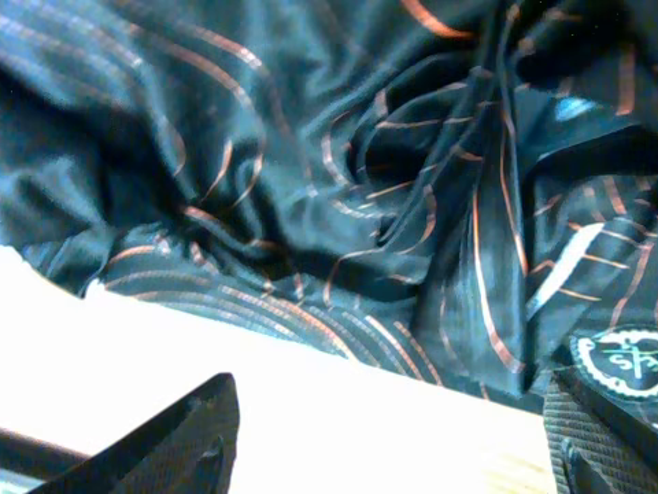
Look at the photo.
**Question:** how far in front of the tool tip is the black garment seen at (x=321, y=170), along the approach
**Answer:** 7.4 centimeters

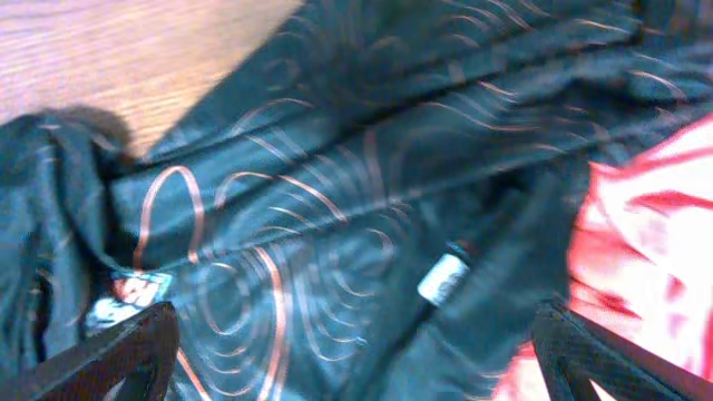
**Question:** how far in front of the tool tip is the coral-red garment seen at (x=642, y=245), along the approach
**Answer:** 14.9 centimeters

